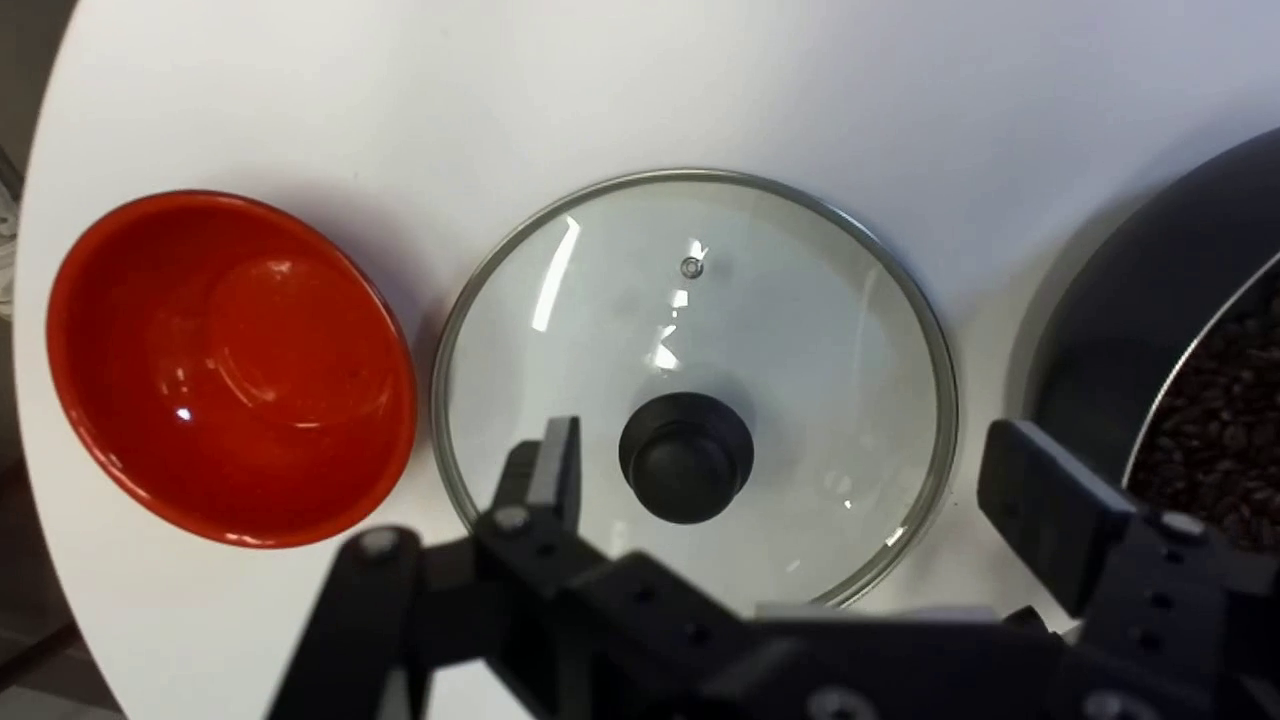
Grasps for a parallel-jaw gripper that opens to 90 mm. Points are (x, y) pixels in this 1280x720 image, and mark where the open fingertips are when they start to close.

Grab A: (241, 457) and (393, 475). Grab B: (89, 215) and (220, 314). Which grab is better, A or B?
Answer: B

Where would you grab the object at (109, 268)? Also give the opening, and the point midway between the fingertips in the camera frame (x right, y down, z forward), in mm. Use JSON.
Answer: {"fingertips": [[126, 166], [248, 333]], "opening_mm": 84, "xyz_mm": [-199, -48, 325]}

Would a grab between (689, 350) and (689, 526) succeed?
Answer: Yes

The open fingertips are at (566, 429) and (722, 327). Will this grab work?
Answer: No

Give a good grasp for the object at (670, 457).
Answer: [[599, 437], [776, 447]]

